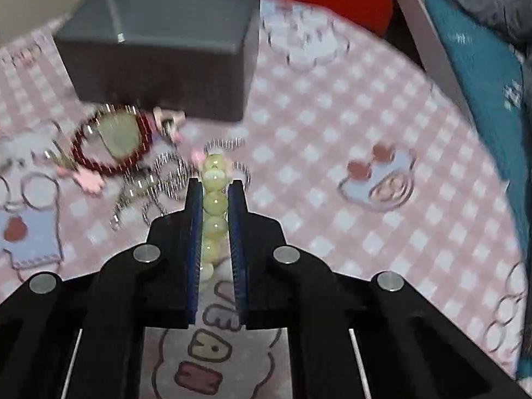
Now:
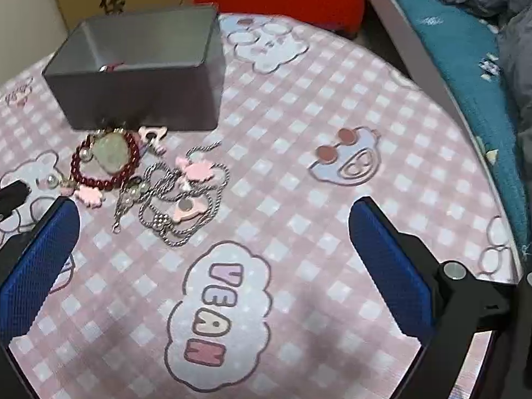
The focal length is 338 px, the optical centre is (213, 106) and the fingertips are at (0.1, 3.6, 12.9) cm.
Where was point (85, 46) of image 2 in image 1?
[105, 11]
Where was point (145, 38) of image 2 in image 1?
[173, 11]
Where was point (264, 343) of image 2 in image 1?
[265, 376]
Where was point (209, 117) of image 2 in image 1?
[235, 110]
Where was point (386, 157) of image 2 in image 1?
[419, 184]
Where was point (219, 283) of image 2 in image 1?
[225, 303]
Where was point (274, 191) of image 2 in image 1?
[299, 205]
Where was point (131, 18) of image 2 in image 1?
out of view
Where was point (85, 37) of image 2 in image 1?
[107, 1]
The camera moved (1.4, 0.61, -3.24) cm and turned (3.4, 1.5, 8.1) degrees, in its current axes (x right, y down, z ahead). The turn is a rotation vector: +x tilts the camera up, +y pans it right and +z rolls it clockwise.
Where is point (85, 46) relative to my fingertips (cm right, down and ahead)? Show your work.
Match in image 1: (105, 11)
Lens distortion: small
With the camera's turn undone = (105, 11) rotated by (-3.4, -1.5, -8.1) degrees = (86, 48)
Parallax in y = 48 - 46 = 2 px, too small to triangulate
Estimated depth ≈ 32.8 cm
Right of the camera ≈ -13.2 cm
Down from the camera ≈ -6.1 cm
From the fingertips = (right, down, depth) - fingertips = (-13.2, -6.1, 32.8) - (0.1, 3.6, 12.9) = (-13.3, -9.7, 19.9) cm
Would closing now pinch that exact spot? no
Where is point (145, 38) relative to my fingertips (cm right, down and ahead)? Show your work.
Match in image 1: (173, 11)
Lens distortion: small
With the camera's turn undone = (173, 11) rotated by (-3.4, -1.5, -8.1) degrees = (153, 39)
Parallax in x = 153 - 145 = 8 px, too small to triangulate
Estimated depth ≈ 33.1 cm
Right of the camera ≈ -6.8 cm
Down from the camera ≈ -6.8 cm
From the fingertips = (right, down, depth) - fingertips = (-6.8, -6.8, 33.1) - (0.1, 3.6, 12.9) = (-6.9, -10.4, 20.2) cm
Would closing now pinch that exact spot? no
